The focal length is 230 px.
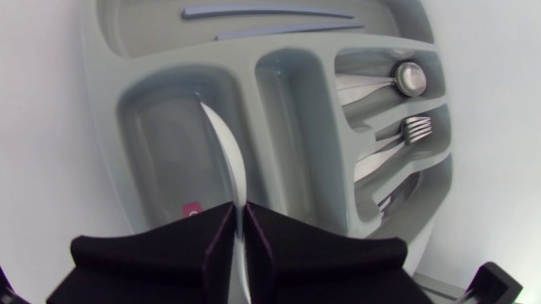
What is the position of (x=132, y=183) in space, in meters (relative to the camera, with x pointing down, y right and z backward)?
(0.015, -0.062, -0.091)

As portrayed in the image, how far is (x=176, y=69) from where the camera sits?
0.09 meters

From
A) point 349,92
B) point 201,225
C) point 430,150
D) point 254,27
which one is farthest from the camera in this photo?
point 430,150

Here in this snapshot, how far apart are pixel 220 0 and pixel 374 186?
203mm

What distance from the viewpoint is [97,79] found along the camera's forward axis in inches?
3.00

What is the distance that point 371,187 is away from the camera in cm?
19.9

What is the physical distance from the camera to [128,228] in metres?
0.11

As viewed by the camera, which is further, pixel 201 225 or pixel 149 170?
pixel 149 170

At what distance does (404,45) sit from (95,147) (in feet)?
0.84

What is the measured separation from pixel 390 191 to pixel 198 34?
0.735 feet

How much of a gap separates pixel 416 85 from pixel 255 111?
24.4cm

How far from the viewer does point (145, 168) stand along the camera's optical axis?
0.12 m

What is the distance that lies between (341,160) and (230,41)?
0.09m

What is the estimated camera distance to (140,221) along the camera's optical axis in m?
0.09

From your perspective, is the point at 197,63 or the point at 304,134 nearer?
the point at 197,63

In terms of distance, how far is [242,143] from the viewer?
0.371 feet

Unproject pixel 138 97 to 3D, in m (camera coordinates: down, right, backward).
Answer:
(-0.029, -0.069, -0.105)

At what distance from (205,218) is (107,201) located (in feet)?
0.25

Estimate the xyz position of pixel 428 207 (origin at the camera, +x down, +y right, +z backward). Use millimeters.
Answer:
(70, 201, -235)

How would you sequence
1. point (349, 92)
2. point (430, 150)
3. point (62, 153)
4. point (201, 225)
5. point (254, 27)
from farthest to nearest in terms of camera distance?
point (430, 150) > point (349, 92) > point (254, 27) > point (62, 153) > point (201, 225)

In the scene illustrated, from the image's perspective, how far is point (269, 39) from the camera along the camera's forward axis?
110 millimetres

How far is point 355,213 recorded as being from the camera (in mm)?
150
